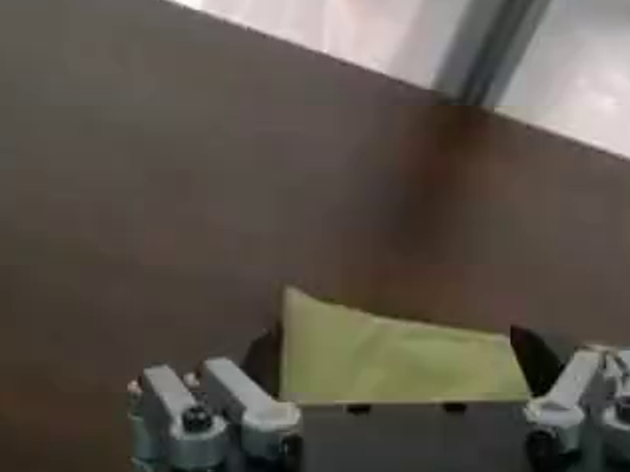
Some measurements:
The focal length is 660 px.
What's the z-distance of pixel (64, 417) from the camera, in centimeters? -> 29.7 centimeters.
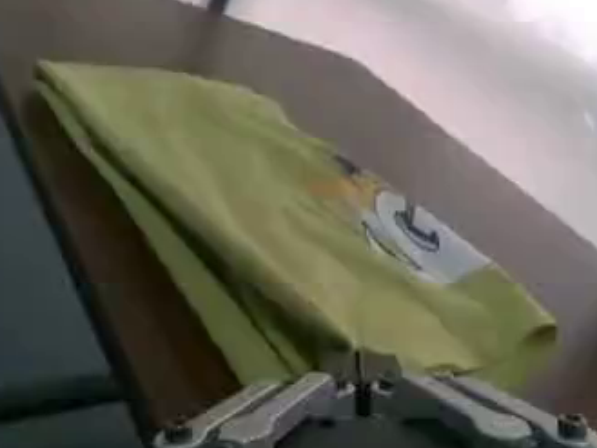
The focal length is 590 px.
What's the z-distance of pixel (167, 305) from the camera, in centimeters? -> 25.7 centimeters.
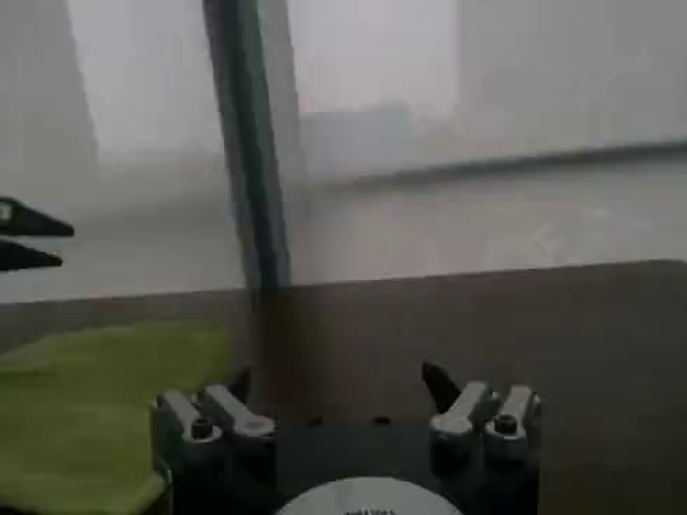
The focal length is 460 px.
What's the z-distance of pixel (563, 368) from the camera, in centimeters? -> 39.9 centimeters.
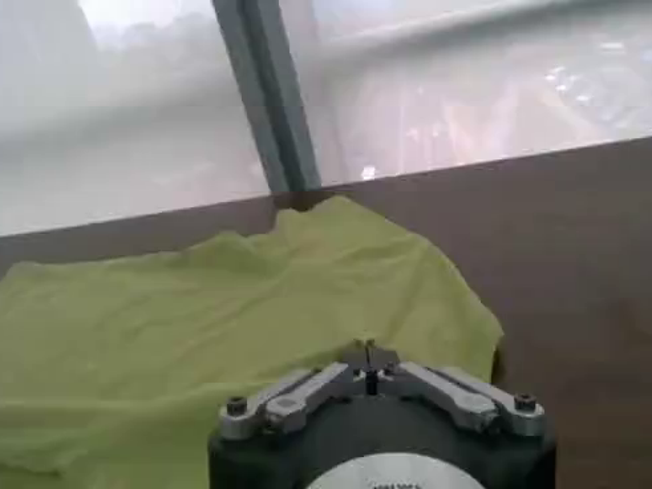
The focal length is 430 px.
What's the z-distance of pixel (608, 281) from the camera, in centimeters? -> 30.2 centimeters.
